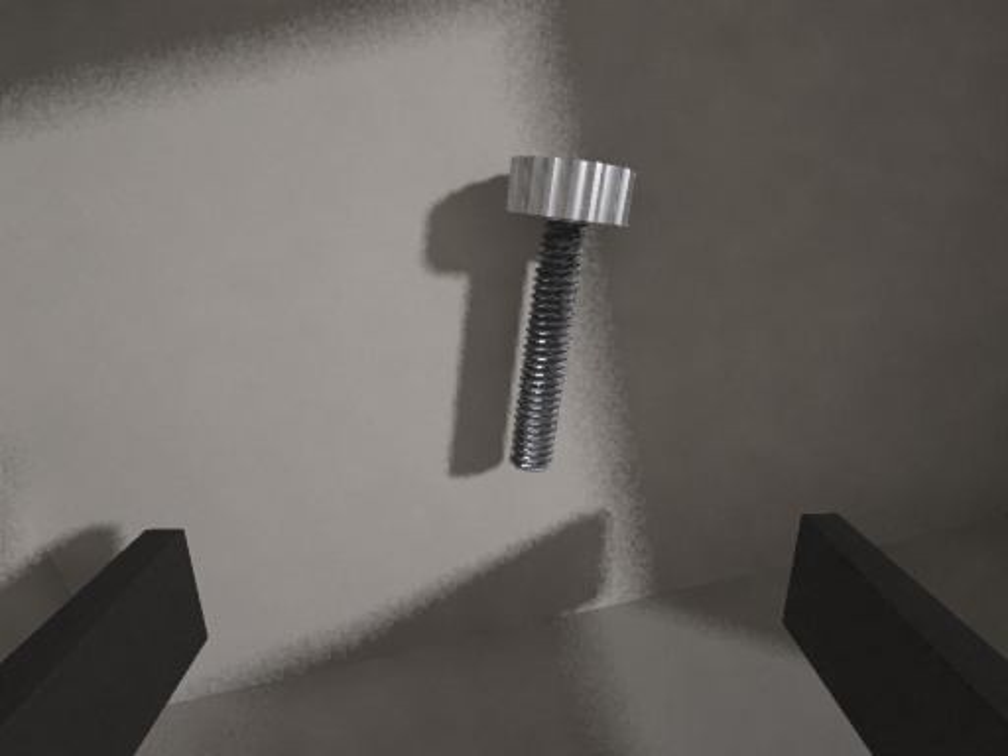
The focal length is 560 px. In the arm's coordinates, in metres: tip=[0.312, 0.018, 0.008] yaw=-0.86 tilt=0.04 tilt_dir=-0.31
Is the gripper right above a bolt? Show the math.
Bolt: pixel (556, 282)
Spot straight below the gripper: (490, 495)
Offset right in the image ≈ 0.011 m
Offset up in the image ≈ 0.045 m
Image right, in the arm's axes = (cos(yaw), sin(yaw)) = (cos(-0.86), sin(-0.86)) = (0.652, -0.758)
Image up, in the arm's axes = (-sin(yaw), cos(yaw)) = (0.758, 0.652)
Move = offset right × image right + offset up × image up = 0.011 × (0.652, -0.758) + 0.045 × (0.758, 0.652) = (0.041, 0.021) m
Target = tip + move = (0.312, 0.018) + (0.041, 0.021) = (0.353, 0.039) m
Distance to move = √(0.041² + 0.021²) = 0.046 m
Lined up (within 0.02 m)? 0.046 ≥ 0.02, so no
